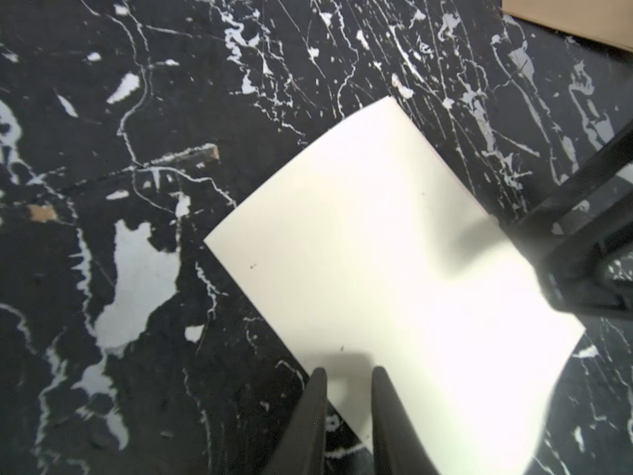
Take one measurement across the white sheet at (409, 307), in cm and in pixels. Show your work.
True size ~ 15.1 cm
Opposite edges: (290, 161), (531, 456)
Apparent size = sqrt((531 - 290)**2 + (456 - 161)**2) = 381 px
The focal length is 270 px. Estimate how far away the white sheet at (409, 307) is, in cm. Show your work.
Distance = focal length * true size / apparent size = 270 * 15.1 / 381 = 10.7 cm
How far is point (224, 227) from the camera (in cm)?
10.3
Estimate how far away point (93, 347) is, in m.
0.087
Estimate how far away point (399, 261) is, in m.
0.112
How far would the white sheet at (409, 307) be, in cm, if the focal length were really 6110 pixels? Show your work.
Distance = focal length * true size / apparent size = 6110 * 15.1 / 381 = 242.2 cm
